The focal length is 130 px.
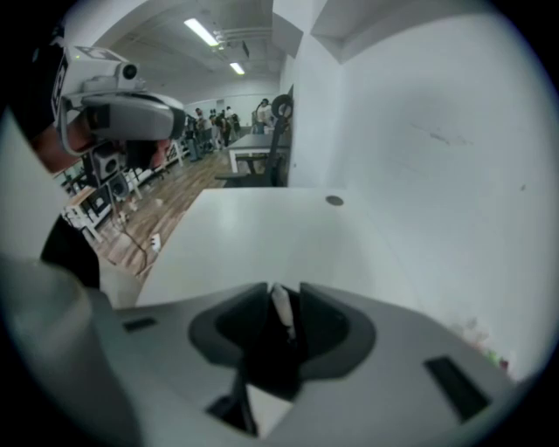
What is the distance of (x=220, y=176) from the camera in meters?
0.772

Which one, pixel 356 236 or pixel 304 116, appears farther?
pixel 304 116

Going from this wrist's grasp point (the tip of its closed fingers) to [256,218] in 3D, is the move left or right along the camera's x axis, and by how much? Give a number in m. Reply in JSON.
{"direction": "left", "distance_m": 0.066}

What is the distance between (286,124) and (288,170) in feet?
1.079

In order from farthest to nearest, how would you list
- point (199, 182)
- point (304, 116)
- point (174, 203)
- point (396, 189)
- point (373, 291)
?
point (199, 182), point (174, 203), point (304, 116), point (396, 189), point (373, 291)

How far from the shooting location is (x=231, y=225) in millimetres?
331

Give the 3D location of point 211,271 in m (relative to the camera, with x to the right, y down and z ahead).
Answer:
(-0.143, 0.103, 0.235)

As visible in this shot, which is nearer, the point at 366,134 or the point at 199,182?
the point at 366,134

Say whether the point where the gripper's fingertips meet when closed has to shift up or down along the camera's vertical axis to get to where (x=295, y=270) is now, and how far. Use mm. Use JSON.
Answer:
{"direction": "down", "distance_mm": 46}

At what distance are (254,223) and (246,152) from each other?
42.23 inches

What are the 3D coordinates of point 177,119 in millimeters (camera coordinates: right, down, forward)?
(-77, -74, 66)

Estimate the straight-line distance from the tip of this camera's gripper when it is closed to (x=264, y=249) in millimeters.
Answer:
181

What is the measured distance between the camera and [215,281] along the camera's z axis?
22.2 cm

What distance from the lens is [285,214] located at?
37.4cm

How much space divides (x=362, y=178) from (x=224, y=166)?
2.948m

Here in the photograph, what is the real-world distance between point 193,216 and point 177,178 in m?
2.901

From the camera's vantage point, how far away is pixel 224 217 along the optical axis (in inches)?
13.84

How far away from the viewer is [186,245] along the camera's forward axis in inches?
10.75

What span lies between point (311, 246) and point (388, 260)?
0.648 ft

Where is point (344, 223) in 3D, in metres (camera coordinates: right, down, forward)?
(0.176, 0.009, 0.353)

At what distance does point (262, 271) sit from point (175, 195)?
7.888 ft

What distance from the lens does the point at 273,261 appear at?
263mm

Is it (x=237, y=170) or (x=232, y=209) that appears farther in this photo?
(x=237, y=170)

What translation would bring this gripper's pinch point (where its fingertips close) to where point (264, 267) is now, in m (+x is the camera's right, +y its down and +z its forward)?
(-0.030, 0.041, 0.146)

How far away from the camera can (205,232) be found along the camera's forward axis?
1.010 ft

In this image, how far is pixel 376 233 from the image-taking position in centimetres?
32.8

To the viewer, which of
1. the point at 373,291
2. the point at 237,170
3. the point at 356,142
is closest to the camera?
the point at 373,291
